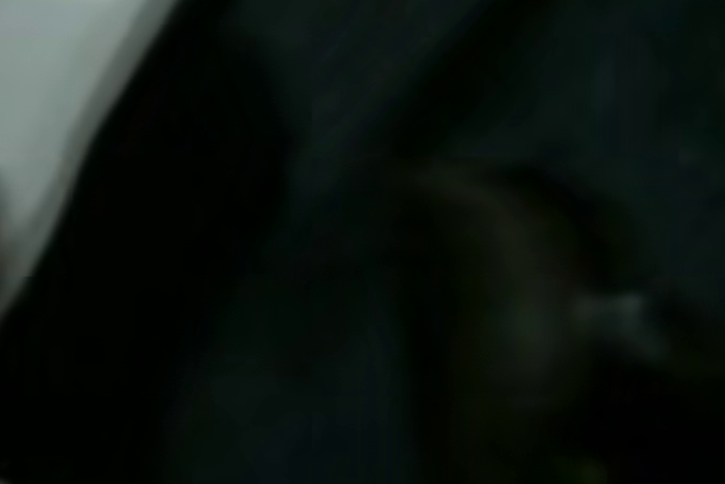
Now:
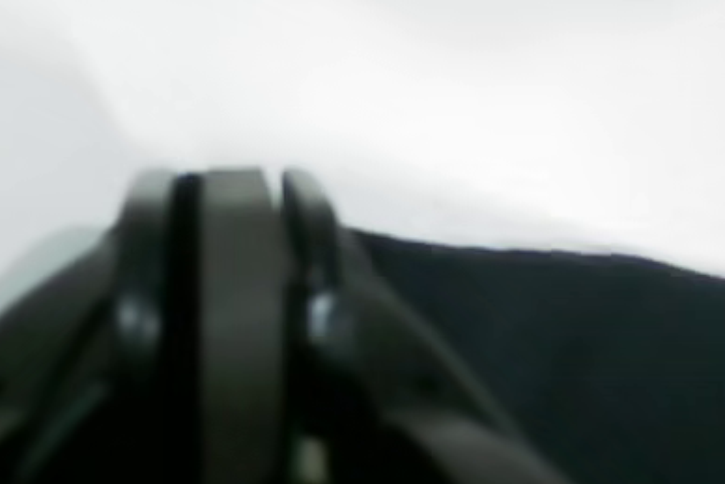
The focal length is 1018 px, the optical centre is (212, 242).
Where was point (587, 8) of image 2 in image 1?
out of view
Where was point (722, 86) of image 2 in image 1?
out of view
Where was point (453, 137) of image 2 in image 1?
out of view
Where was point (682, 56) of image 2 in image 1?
out of view
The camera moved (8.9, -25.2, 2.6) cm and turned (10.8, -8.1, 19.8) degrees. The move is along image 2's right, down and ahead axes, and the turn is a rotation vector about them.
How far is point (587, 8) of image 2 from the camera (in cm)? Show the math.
Match in image 1: out of view, so can't triangulate
Depth ≈ 15.4 cm
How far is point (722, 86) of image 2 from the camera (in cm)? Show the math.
Match in image 1: out of view, so can't triangulate
Depth ≈ 15.3 cm
